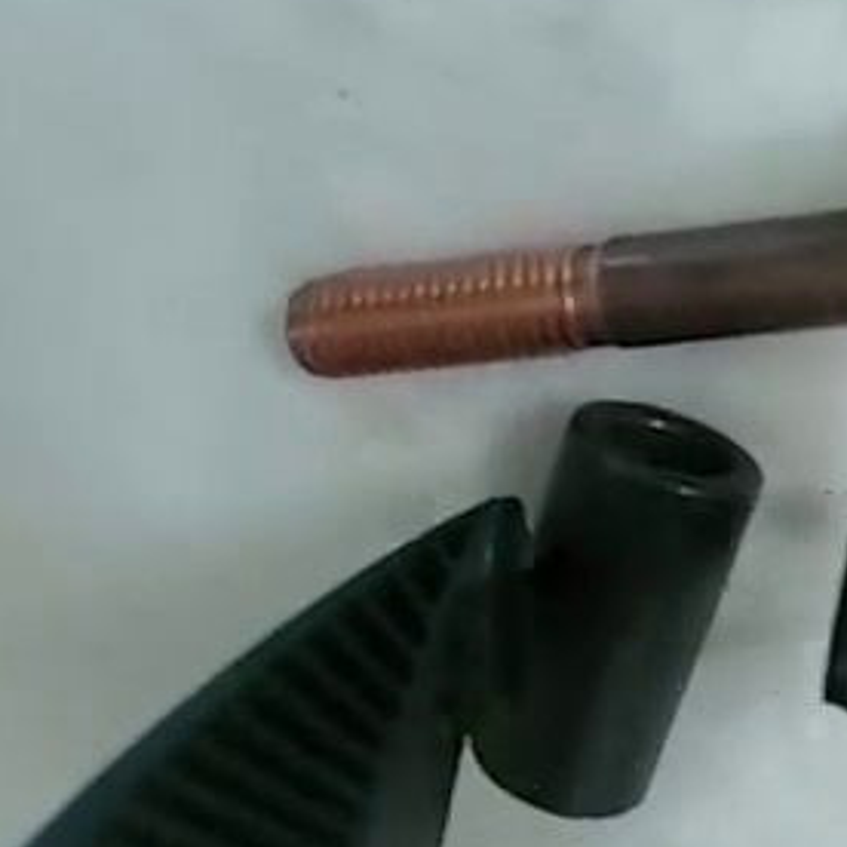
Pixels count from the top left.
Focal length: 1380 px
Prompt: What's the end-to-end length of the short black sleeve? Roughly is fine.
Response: 4 cm

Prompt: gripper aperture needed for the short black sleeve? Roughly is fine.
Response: 2 cm

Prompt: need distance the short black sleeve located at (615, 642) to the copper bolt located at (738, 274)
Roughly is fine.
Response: 3 cm

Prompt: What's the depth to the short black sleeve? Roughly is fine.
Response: 12 cm

